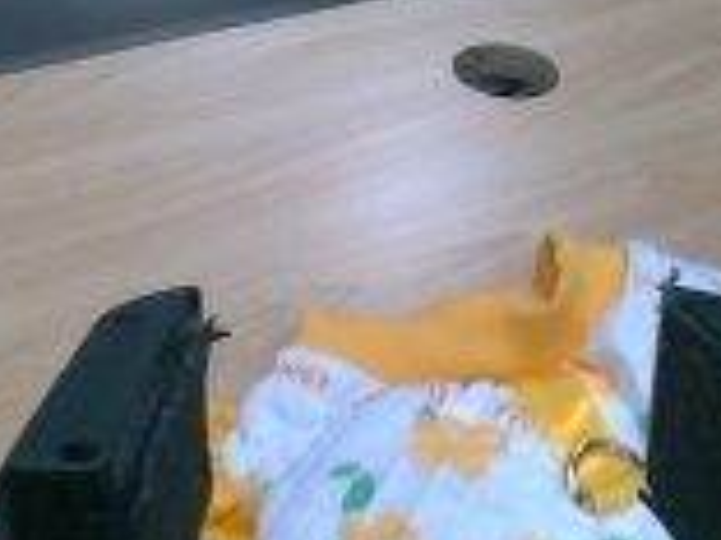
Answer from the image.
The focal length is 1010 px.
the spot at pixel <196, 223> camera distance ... 371 mm.
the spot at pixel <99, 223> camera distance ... 367 mm.
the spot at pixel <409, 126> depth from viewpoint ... 428 mm.
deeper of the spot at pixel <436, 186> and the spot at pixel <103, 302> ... The spot at pixel <436, 186>.
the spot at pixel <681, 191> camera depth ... 405 mm.
